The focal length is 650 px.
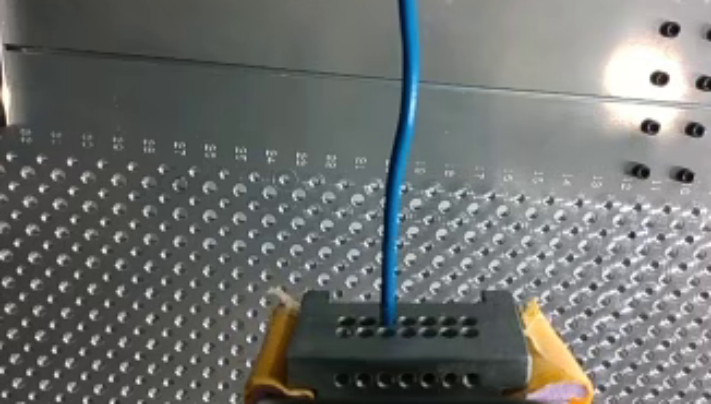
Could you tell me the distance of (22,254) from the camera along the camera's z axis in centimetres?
46.9

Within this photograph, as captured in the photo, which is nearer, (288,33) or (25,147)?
(288,33)

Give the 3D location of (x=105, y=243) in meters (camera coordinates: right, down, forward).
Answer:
(-0.171, 0.029, 0.464)

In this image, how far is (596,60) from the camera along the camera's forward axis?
0.416m

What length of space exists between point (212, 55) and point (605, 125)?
257 millimetres

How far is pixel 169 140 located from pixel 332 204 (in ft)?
0.376

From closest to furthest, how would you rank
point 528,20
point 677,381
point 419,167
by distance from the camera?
point 528,20 → point 419,167 → point 677,381

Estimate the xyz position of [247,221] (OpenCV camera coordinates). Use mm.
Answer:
(-74, 14, 456)

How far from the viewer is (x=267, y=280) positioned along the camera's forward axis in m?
0.466

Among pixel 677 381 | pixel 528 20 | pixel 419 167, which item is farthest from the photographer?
pixel 677 381

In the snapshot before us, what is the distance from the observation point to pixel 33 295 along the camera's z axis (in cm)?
47.7

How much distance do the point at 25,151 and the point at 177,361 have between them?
17.6 cm

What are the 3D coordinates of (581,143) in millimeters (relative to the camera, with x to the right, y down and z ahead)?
(149, -39, 430)

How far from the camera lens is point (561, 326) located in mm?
464

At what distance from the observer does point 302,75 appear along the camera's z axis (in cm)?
43.0

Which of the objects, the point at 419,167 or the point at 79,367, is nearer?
the point at 419,167

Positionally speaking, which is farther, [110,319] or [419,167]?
[110,319]

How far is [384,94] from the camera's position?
42.9 cm

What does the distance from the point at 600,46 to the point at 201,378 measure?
1.185ft

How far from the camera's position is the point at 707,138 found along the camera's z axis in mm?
424

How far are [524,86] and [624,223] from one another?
0.119 m

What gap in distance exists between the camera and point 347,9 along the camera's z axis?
417 mm

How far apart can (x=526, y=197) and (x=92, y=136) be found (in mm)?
291
